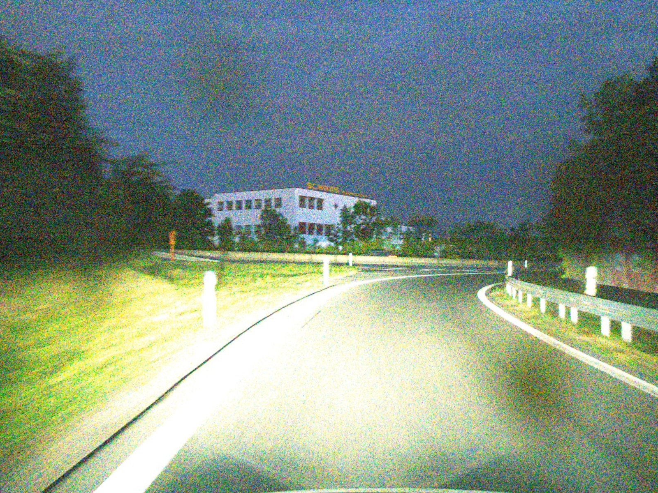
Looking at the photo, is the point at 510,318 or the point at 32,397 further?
the point at 510,318

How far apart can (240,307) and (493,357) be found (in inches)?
296

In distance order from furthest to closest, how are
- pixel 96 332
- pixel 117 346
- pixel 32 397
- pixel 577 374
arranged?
1. pixel 96 332
2. pixel 117 346
3. pixel 577 374
4. pixel 32 397

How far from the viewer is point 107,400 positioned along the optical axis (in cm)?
657

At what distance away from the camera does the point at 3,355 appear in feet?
30.6

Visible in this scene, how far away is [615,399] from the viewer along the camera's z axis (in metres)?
7.05

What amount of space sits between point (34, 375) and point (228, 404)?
9.38 ft

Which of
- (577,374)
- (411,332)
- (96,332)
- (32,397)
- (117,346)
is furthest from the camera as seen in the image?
(411,332)

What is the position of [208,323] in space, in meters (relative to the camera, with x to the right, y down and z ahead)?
(-2.18, 1.33, 12.18)

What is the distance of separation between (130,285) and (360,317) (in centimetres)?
645

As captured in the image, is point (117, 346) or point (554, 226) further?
point (554, 226)

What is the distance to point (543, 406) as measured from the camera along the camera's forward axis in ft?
21.9

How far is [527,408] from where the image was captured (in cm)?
656

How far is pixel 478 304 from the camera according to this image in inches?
790

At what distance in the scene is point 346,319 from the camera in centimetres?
1434

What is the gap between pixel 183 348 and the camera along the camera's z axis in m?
9.85

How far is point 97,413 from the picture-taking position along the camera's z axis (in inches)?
243

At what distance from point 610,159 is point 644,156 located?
224 cm

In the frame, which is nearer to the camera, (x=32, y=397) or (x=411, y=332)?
(x=32, y=397)

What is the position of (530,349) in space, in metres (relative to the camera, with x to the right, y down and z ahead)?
(3.28, 1.59, 10.69)

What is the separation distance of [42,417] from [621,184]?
1402 centimetres

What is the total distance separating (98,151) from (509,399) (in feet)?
41.6

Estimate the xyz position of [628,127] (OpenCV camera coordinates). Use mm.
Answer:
(6897, -2601, 14970)
